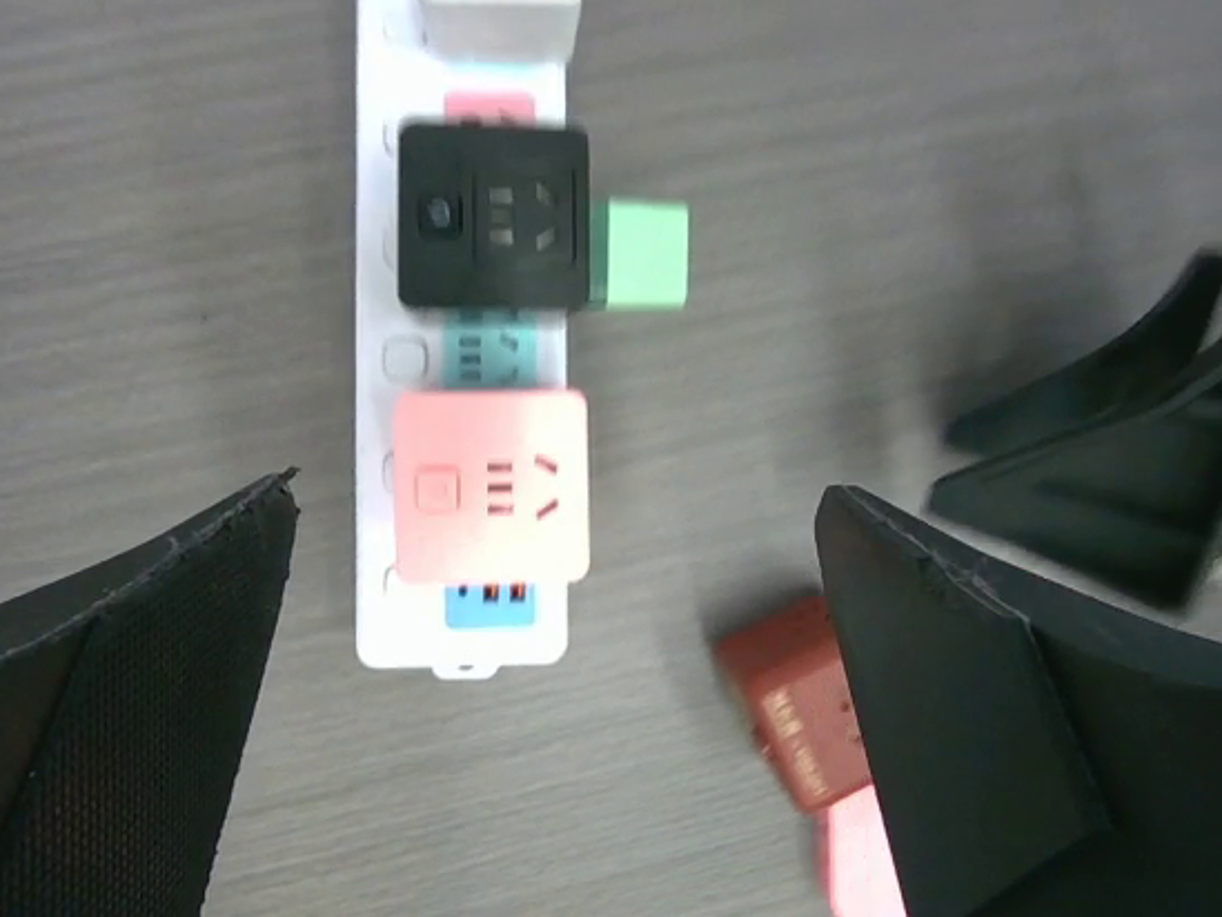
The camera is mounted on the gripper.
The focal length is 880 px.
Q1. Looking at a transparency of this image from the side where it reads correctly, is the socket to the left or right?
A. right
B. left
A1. B. left

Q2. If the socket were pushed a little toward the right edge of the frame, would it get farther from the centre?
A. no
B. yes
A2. A. no

